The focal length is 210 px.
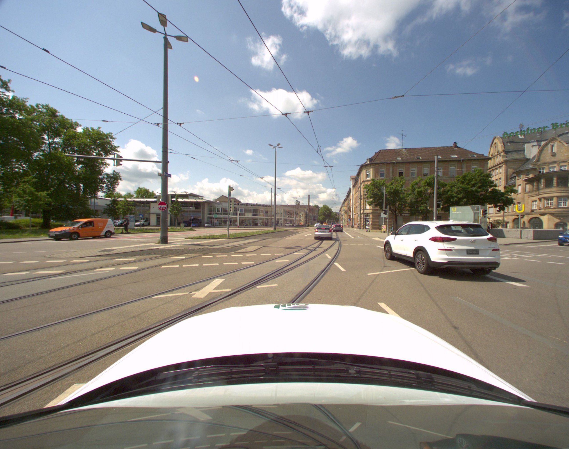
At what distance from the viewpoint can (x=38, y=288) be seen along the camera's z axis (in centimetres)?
479

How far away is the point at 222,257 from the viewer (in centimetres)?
916

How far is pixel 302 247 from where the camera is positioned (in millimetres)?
13036

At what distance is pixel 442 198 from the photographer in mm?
41002

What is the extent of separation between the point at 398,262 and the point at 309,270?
365 cm

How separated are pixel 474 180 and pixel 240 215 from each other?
53616mm

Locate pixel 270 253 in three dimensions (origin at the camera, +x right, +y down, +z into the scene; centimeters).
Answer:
(-89, 146, 1047)

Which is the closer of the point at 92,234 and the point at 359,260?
the point at 359,260

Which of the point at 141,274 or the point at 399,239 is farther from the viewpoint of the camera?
the point at 399,239

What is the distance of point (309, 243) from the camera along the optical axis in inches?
619

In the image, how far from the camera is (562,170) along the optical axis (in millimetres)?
40251

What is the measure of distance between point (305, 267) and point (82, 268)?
713 centimetres

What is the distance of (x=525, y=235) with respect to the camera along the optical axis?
2712cm

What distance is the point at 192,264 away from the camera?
7.55m

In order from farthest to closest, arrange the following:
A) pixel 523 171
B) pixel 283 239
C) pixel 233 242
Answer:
pixel 523 171
pixel 283 239
pixel 233 242

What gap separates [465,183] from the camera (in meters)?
38.3

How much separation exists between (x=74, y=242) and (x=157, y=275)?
50.5 feet

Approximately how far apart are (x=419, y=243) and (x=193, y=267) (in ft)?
24.2

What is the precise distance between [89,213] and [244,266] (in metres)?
43.2

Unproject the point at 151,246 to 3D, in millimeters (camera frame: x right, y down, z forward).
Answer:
(-8026, 1343, 12455)

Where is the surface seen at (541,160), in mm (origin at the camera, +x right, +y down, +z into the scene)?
(54961, -13534, 46201)

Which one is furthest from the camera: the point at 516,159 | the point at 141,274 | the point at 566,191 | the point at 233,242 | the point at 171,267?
the point at 516,159

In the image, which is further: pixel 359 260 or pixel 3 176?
pixel 3 176
